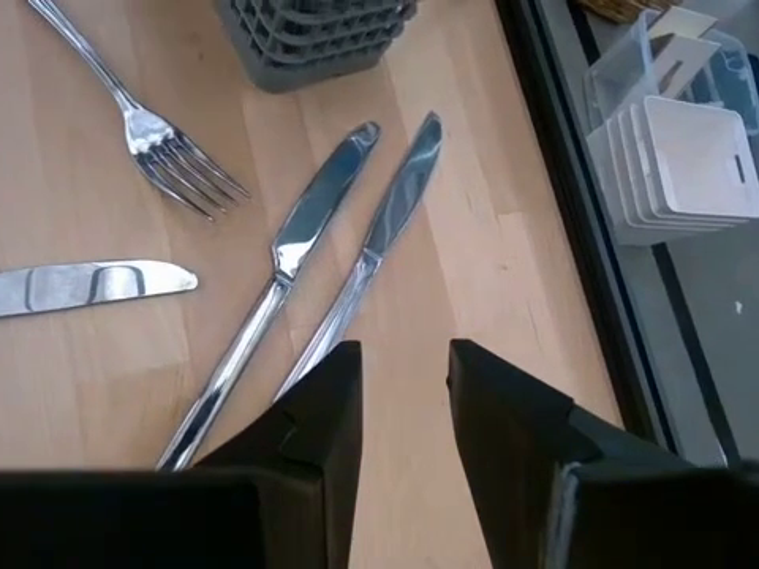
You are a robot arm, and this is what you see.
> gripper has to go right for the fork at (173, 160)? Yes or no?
no
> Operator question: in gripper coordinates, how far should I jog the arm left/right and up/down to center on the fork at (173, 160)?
9.8 centimeters to the left, then 2.5 centimeters up
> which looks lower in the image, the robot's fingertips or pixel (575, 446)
pixel (575, 446)
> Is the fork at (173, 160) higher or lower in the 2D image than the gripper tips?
higher
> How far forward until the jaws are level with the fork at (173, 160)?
15.5 centimeters
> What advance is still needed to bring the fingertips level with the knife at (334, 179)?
18.3 centimeters
